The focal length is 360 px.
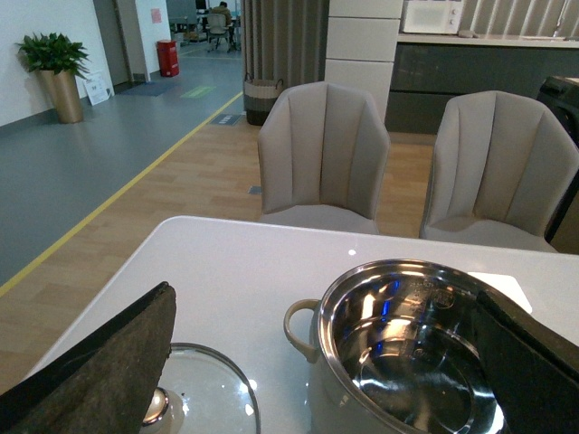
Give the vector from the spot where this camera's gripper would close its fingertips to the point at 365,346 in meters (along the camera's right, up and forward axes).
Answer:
(0.089, -0.137, 0.357)

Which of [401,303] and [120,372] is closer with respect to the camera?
[120,372]

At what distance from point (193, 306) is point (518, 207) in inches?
50.88

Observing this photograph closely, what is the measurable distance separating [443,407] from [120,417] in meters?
0.433

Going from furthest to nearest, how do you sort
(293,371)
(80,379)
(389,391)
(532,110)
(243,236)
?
(532,110) > (243,236) > (293,371) > (389,391) > (80,379)

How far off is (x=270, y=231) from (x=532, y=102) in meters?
1.062

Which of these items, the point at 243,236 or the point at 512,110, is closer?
the point at 243,236

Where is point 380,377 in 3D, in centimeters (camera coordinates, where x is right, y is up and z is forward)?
(11.2, -19.0, 44.1)

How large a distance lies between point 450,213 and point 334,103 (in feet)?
2.036

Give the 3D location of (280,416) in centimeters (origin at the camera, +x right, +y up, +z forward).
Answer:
(-1.1, -23.9, 44.2)

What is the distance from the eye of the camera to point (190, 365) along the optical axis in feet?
1.632

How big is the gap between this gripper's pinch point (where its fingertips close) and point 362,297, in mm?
365

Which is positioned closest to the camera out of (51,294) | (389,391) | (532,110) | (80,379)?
(80,379)

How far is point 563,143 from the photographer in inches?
46.78

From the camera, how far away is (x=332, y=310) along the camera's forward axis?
0.408 m

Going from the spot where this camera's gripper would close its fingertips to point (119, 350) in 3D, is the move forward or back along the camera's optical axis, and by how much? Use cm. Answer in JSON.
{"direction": "back", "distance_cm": 2.9}

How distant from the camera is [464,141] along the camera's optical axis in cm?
126.1

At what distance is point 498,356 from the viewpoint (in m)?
0.088

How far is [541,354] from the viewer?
75 mm

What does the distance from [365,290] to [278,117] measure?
996 mm

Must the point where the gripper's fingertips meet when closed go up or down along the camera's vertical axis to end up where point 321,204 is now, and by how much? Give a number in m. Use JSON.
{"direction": "up", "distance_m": 0.095}

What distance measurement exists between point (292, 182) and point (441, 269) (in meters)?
1.052

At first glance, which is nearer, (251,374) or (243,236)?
(251,374)

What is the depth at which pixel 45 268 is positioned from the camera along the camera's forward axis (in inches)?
72.81

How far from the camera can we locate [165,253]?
0.725 meters

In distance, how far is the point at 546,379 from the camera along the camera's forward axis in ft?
0.242

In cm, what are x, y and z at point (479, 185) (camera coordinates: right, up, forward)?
(71.9, 13.9, 135.9)
